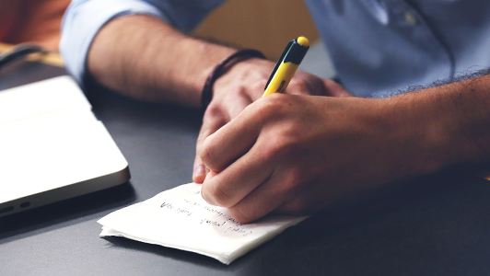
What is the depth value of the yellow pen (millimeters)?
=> 516 mm
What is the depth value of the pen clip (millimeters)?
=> 522 mm
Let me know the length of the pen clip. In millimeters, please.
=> 43 mm
